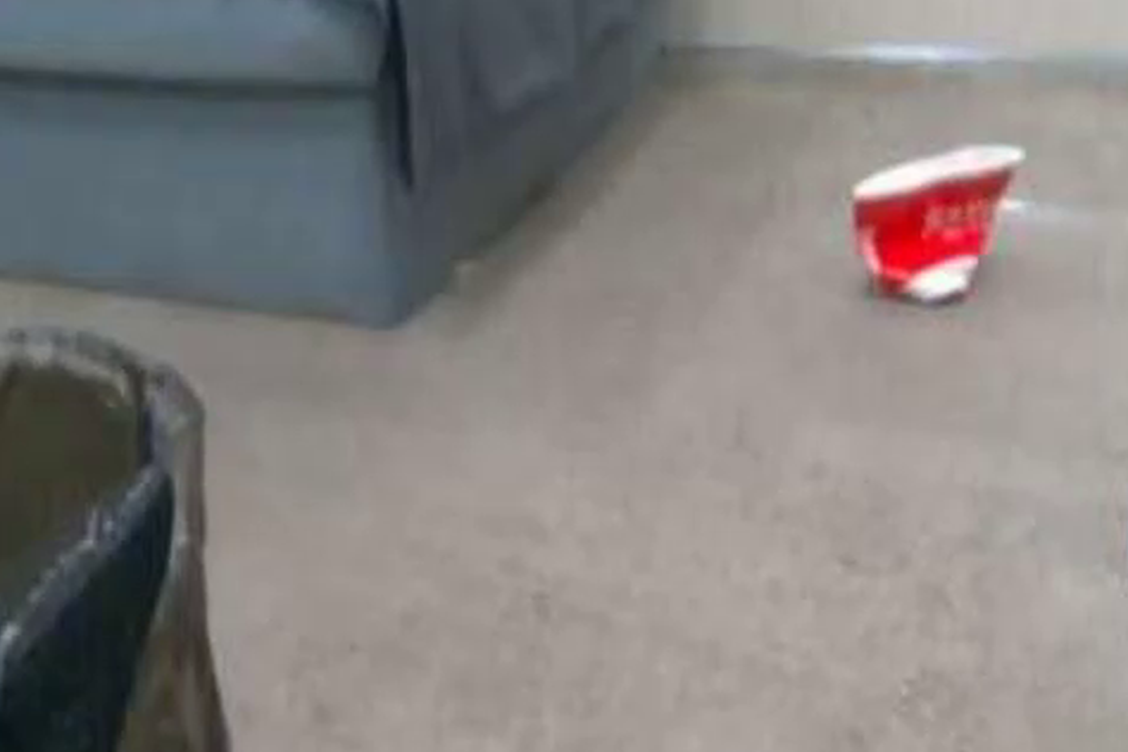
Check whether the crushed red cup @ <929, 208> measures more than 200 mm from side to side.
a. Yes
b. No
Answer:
b
